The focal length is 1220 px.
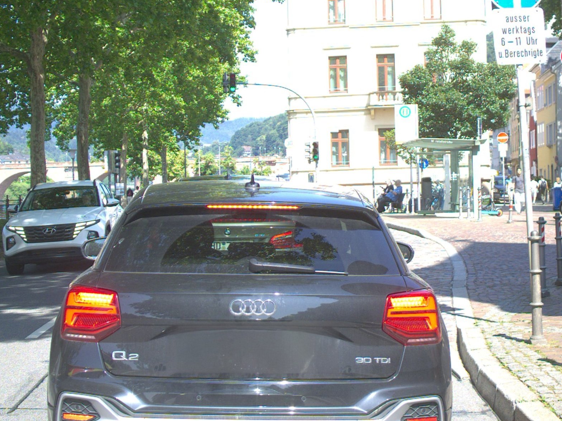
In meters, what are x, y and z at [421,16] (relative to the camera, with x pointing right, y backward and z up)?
(7.83, -68.31, 10.77)

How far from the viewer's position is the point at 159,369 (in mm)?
4801

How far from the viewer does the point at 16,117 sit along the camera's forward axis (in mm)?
47576

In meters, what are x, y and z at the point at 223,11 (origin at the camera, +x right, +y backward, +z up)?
(-1.76, -37.62, 6.10)

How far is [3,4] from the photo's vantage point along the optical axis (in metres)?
33.6

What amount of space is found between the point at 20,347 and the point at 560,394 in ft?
17.6

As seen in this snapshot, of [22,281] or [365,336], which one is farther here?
[22,281]

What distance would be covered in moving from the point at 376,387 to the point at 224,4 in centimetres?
3322

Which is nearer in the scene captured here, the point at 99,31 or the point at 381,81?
the point at 99,31

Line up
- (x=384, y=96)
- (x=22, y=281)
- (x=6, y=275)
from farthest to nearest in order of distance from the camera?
(x=384, y=96) > (x=6, y=275) > (x=22, y=281)

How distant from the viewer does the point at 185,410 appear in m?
4.79

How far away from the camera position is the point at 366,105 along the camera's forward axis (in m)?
68.7

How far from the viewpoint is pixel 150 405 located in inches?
191

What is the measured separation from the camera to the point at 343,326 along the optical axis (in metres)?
4.87

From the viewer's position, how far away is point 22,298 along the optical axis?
1669 cm

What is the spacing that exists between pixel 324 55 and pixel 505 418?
61.9 metres

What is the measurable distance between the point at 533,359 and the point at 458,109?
34231 mm

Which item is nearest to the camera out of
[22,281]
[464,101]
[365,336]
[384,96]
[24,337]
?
[365,336]

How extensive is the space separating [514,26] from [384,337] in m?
6.63

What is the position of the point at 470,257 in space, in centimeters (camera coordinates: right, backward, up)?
(327, -2114, -81)

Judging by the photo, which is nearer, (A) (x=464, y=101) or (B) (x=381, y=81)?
(A) (x=464, y=101)

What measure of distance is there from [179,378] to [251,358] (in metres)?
0.30

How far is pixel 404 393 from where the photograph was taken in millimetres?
4984
